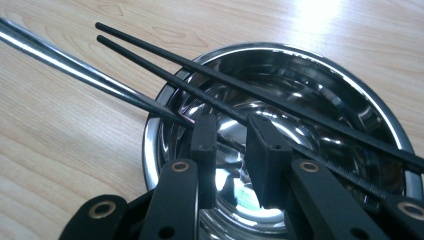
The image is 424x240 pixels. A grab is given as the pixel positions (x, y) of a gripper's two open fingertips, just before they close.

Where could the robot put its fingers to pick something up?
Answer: [[113, 69], [153, 42]]

